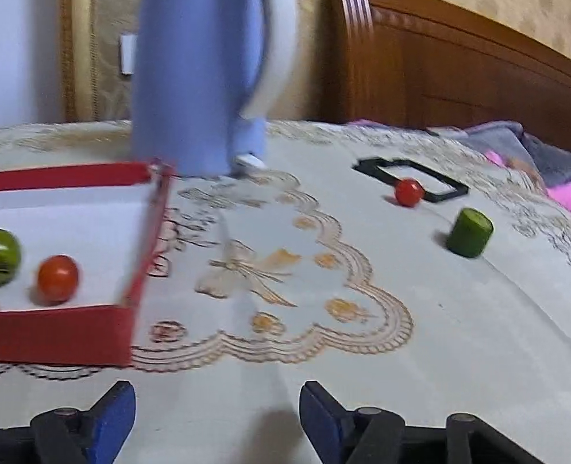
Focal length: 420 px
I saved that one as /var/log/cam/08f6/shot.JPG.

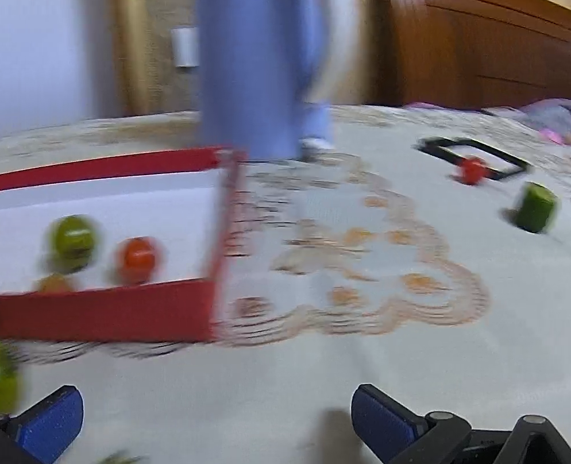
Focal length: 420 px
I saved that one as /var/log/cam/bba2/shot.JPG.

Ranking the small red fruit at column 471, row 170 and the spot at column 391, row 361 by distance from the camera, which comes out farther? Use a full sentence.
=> Between the spot at column 391, row 361 and the small red fruit at column 471, row 170, the one that lies farther from the camera is the small red fruit at column 471, row 170.
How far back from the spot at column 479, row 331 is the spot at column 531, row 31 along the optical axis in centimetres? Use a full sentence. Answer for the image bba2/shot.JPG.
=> The front-to-back separation from the spot at column 479, row 331 back to the spot at column 531, row 31 is 90 cm.
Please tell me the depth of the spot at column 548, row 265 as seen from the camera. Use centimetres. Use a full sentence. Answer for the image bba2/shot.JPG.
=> The spot at column 548, row 265 sits 26 cm from the camera.
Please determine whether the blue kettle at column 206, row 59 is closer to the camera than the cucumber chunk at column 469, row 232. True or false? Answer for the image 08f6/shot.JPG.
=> False
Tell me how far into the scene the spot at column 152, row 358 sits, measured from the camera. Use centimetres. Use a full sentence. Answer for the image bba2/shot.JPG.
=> Seen from the camera, the spot at column 152, row 358 lies at a depth of 18 cm.
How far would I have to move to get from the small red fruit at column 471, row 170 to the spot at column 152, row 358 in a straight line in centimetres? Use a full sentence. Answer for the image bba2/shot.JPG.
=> Between the small red fruit at column 471, row 170 and the spot at column 152, row 358, the distance is 33 cm.
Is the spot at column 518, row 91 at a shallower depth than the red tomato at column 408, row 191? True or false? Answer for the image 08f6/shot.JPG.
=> False
